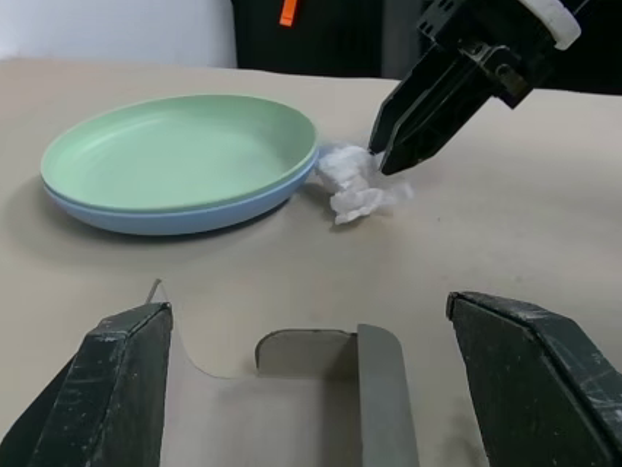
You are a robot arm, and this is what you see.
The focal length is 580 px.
distance from camera to the spot at pixel column 469, row 225? A rough figure will do.
=> Maybe 0.33 metres.
If I drew a straight line from the spot at pixel column 159, row 165 to the spot at pixel column 421, row 79, how long would it be? A rough figure will do.
=> Around 0.18 metres, point to point.
From this vantage point, how far off is the spot at pixel column 421, row 79? A rough figure will do.
=> Estimated at 0.32 metres.
Estimate the camera's range to the spot at pixel column 153, row 388. A rough figure will do.
=> The depth is 0.08 metres.
What is the depth value of the spot at pixel column 331, row 390? A rough figure will do.
=> Somewhere near 0.21 metres.
the spot at pixel column 159, row 165 further than 0.2 metres from cam
Write 1 for yes and 0 for no.
=> 1
Depth of the spot at pixel column 426, row 95 from the viewer? A rough figure will do.
=> Somewhere near 0.32 metres.
Can you estimate how far the spot at pixel column 331, row 390 is from the spot at pixel column 469, row 225? A rough figure will do.
=> approx 0.15 metres
